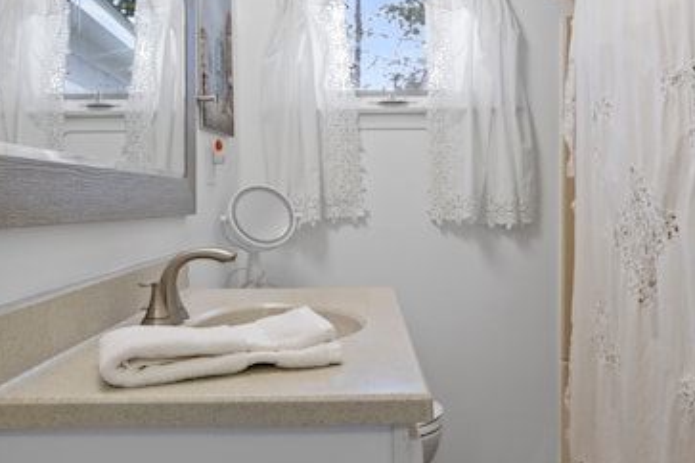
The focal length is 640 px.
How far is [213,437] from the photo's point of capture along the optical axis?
2.84ft

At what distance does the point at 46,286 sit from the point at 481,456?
207cm

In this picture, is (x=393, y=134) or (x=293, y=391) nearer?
(x=293, y=391)

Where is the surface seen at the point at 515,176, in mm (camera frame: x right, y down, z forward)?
(654, -216, 2501)

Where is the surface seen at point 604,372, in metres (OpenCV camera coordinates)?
(0.77, 0.42, 1.97)

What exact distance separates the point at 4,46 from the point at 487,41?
1965mm

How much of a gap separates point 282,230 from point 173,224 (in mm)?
576

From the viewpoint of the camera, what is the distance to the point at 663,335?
5.25 feet

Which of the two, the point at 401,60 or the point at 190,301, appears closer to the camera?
the point at 190,301

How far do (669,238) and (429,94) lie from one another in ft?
3.86

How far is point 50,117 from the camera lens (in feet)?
3.35

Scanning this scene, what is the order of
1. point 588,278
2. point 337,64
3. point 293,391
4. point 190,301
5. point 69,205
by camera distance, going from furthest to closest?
point 337,64 → point 588,278 → point 190,301 → point 69,205 → point 293,391

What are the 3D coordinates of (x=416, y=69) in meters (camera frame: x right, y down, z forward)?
(0.28, -0.67, 2.62)

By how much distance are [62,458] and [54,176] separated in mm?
416

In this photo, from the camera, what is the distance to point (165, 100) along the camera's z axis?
154 cm

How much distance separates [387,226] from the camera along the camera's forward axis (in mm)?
2589

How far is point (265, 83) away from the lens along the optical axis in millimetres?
2522

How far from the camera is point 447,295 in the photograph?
8.55 ft

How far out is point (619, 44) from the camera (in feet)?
5.88

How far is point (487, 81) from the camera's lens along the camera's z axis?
248cm

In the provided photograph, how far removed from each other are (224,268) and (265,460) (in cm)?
160

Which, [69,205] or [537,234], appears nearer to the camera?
[69,205]

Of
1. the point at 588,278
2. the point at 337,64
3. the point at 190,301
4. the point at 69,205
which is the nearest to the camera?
the point at 69,205
